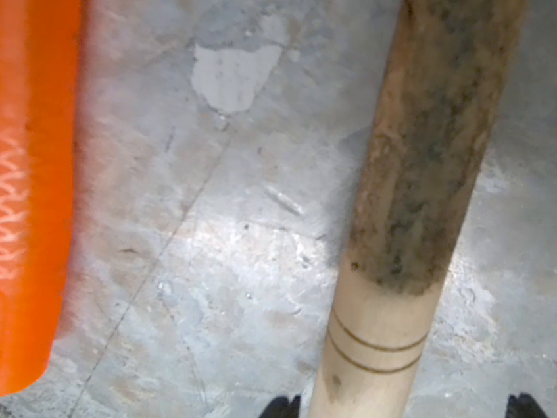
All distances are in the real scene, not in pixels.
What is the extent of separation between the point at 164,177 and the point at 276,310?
0.043 metres

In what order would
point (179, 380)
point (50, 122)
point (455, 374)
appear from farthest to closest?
point (179, 380)
point (455, 374)
point (50, 122)

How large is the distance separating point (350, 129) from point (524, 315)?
0.216 ft

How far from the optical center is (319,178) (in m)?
0.103

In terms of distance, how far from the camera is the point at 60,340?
0.148 m

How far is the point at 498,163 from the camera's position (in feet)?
0.295

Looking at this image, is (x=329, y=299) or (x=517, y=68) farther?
(x=329, y=299)

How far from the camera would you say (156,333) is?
0.139 m

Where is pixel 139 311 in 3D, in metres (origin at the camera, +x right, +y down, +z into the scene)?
(-0.035, 0.025, 0.136)

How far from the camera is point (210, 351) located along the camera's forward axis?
5.45 inches

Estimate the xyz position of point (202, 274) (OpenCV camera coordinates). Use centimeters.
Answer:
(-1.8, 1.5, 12.5)

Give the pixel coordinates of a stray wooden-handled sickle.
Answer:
[433,159]

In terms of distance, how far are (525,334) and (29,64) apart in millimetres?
125

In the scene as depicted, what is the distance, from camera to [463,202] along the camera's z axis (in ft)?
0.262

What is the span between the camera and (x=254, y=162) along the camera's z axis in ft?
0.345

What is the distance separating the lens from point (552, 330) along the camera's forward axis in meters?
0.107

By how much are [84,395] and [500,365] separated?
125 mm

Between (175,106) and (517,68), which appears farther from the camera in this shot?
(175,106)
